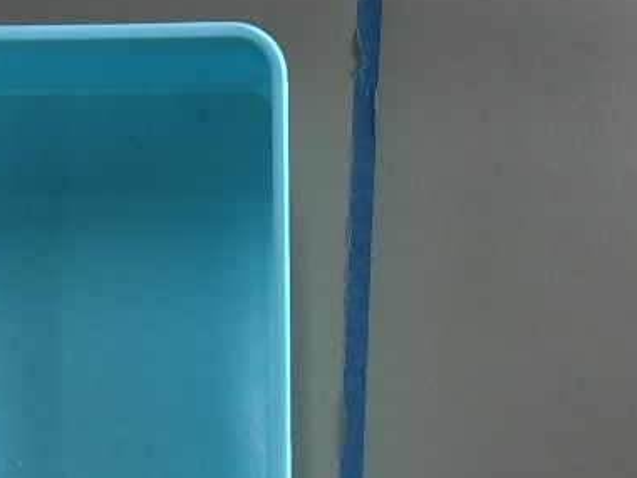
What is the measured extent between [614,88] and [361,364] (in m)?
0.16

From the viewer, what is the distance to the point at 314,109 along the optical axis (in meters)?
0.32

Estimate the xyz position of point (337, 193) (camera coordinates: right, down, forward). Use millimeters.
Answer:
(8, -19, 323)

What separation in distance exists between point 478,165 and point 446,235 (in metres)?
0.03

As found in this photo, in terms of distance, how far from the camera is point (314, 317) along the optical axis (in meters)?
0.33

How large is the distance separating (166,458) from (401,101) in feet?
0.59

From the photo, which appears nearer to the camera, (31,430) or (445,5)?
(445,5)

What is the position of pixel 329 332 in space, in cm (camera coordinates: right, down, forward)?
(0.5, 3.9, 32.9)

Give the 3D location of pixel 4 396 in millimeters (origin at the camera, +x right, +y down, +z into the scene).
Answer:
(-131, 65, 334)

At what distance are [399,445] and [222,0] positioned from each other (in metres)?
0.20

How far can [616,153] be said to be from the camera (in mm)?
318

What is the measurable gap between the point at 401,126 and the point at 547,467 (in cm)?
15.8

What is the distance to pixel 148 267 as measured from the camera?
32.6 cm

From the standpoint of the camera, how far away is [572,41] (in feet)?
1.03

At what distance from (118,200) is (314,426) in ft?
0.41

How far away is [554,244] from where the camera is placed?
32.3 centimetres

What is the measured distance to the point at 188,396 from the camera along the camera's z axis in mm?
331

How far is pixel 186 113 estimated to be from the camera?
1.048 ft

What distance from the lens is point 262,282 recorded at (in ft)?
1.07
